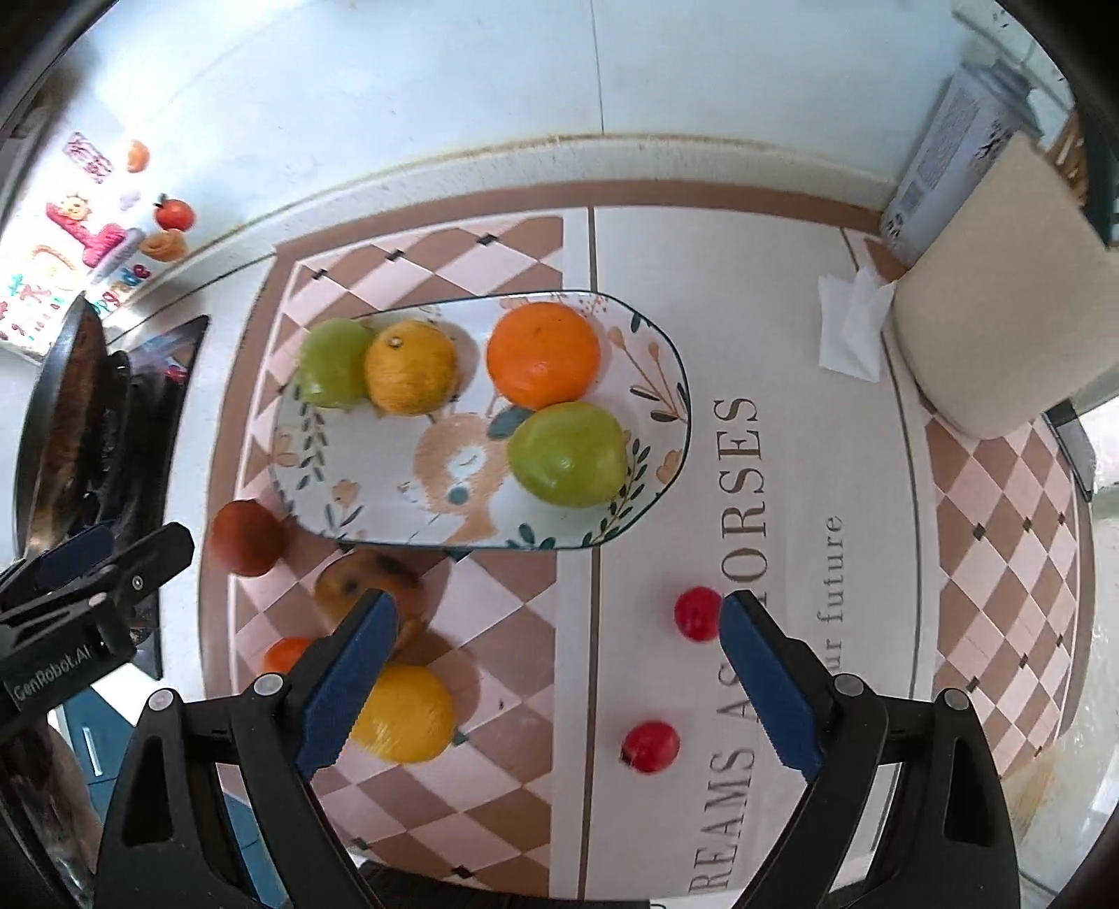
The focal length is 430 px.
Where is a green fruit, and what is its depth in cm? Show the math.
Location: (568, 449)
Edges: (509, 463), (625, 448)
Size in pixels = √((625 - 509)² + (463 - 448)²) = 117 px
Real size ≈ 5.8 cm
Distance = focal length · real size / size in pixels = 430 · 5.8 / 117 = 21.3 cm
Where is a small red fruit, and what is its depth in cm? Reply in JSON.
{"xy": [650, 746], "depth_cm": 19.6}
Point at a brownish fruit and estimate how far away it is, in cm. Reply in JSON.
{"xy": [246, 538], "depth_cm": 23.2}
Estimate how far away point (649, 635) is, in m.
0.231
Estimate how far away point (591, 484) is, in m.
0.207
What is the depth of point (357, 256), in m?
0.326
